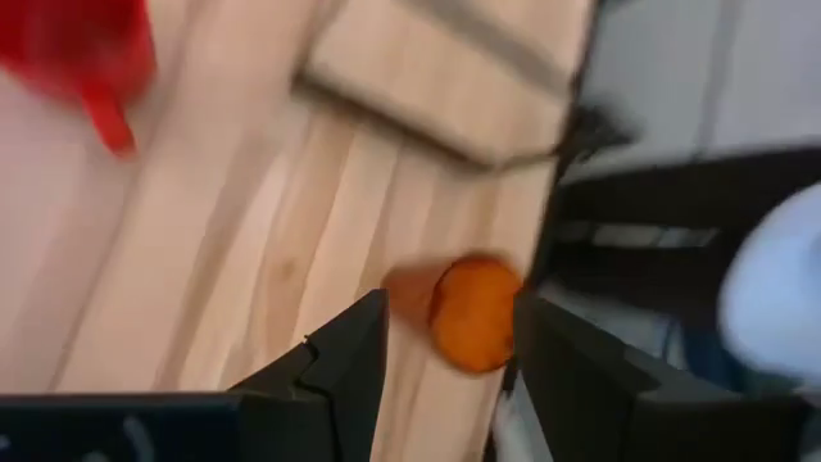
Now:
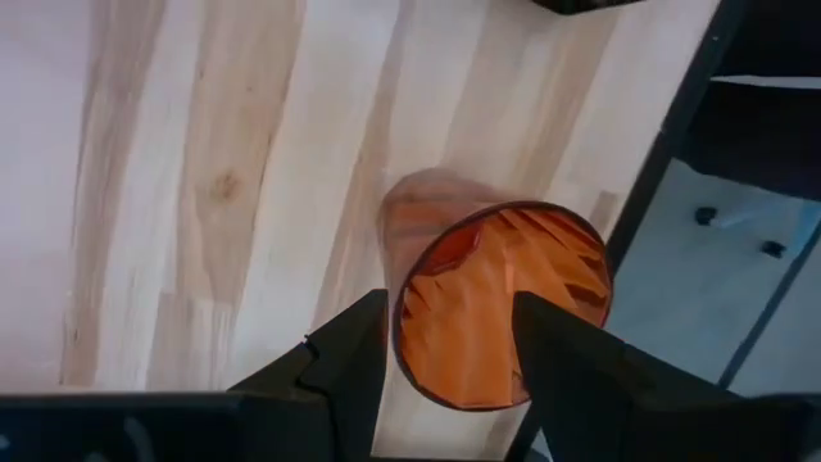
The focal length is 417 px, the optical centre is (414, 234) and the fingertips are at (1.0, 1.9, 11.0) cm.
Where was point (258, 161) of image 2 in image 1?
[309, 254]
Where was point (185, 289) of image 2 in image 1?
[249, 342]
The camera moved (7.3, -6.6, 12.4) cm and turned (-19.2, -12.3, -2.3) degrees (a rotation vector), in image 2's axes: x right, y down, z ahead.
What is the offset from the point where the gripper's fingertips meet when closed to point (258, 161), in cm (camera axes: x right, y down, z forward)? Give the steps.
Same point in image 1: (309, 254)
Lens distortion: small
Corrected for the turn = (309, 254) rotated by (19.2, 12.3, 2.3) degrees = (401, 109)
Shift in x = 401 - 258 = 143 px
Pixels from centre = 401 - 414 = -13 px
Depth = (focal length * move right - pixels from centre * move ahead) / shift = (417 * 7.3 - (-13) * 12.4) / 143 = (3044.1 - (-161.2)) / 143 = 3205.3 / 143 = 22.4 cm
Right of the camera = (x - centre x) * depth / focal length = (258 - 414) * 22.4 / 417 = -8.4 cm
Down from the camera = (y - centre y) * depth / focal length = (161 - 234) * 22.4 / 417 = -3.9 cm
Offset = (right, down, depth) - fingertips = (-8.4, -3.9, 22.4) - (1.0, 1.9, 11.0) = (-9.4, -5.8, 11.4) cm
Between the fingers? no
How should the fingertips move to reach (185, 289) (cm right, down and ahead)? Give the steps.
Same point in image 1: (249, 342)
Lens distortion: small
Corrected for the turn = (249, 342) rotated by (19.2, 12.3, 2.3) degrees = (348, 193)
Shift in x = 348 - 185 = 163 px
Pixels from centre = 348 - 414 = -66 px
Depth = (focal length * move right - pixels from centre * move ahead) / shift = (417 * 7.3 - (-66) * 12.4) / 163 = (3044.1 - (-818.4)) / 163 = 3862.5 / 163 = 23.7 cm
Right of the camera = (x - centre x) * depth / focal length = (185 - 414) * 23.7 / 417 = -13.0 cm
Down from the camera = (y - centre y) * depth / focal length = (289 - 234) * 23.7 / 417 = 3.1 cm
Offset = (right, down, depth) - fingertips = (-13.0, 3.1, 23.7) - (1.0, 1.9, 11.0) = (-14.0, 1.2, 12.7) cm
Between the fingers? no
